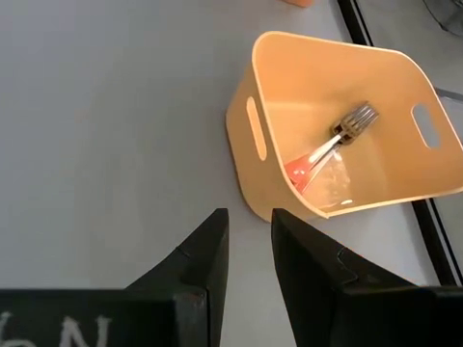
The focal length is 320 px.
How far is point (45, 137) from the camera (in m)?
0.220
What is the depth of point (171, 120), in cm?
26.6
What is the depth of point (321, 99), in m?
0.333
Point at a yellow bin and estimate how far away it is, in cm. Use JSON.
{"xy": [313, 76], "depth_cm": 29.3}
